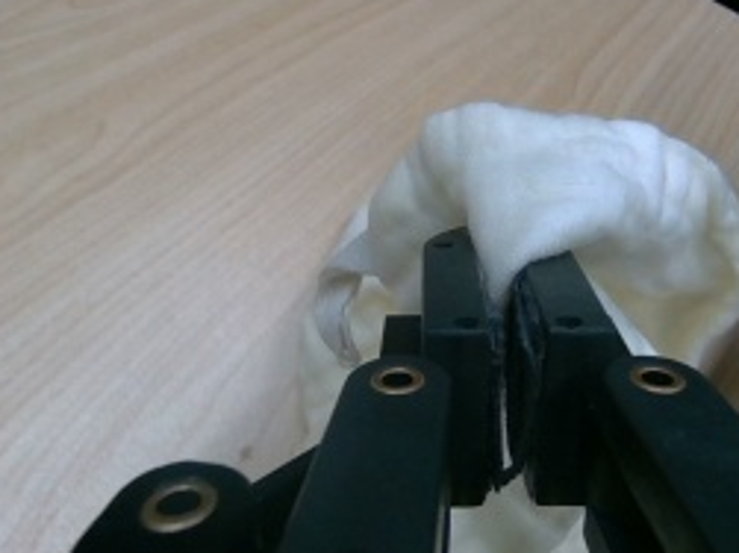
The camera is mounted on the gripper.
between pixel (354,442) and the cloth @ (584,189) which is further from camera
The cloth @ (584,189) lies farther out.

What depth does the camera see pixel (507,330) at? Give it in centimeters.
Somewhere near 9.9 centimeters.

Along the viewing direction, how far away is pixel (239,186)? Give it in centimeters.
Approximately 22.3 centimeters.

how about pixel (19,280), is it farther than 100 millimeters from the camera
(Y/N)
Y

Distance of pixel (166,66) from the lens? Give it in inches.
10.0 inches.

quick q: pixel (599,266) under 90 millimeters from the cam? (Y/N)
N

